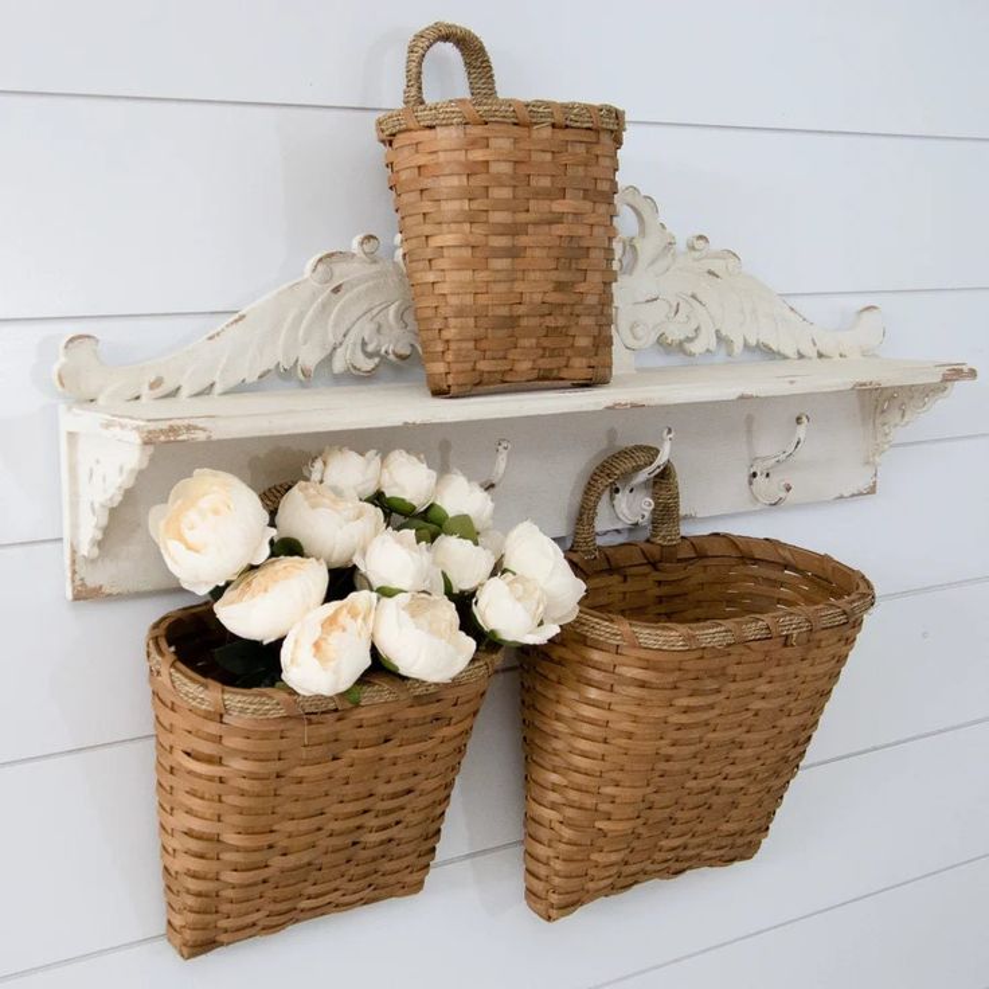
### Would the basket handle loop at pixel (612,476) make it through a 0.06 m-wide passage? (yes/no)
no

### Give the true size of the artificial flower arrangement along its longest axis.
Best guess, 0.34 m.

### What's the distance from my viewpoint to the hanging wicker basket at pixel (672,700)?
Roughly 1.67 m from the viewpoint.

